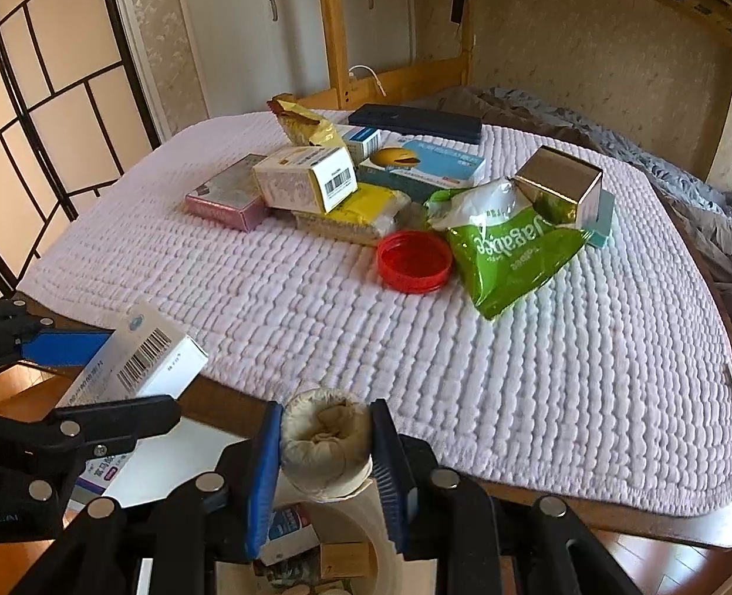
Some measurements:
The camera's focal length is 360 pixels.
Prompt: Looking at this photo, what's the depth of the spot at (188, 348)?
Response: 12.6 centimeters

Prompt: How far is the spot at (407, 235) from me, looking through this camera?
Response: 23.6 centimeters

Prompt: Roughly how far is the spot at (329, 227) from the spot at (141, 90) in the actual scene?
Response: 136.0 centimeters

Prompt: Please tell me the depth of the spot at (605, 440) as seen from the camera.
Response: 14.8 centimeters

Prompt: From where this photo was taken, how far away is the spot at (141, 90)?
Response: 102.8 centimeters

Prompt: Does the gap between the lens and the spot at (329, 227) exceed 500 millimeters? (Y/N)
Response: N

